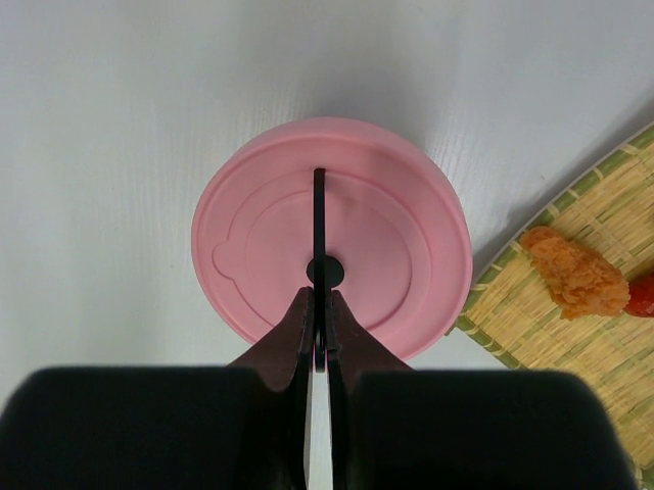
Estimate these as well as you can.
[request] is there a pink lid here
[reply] Yes.
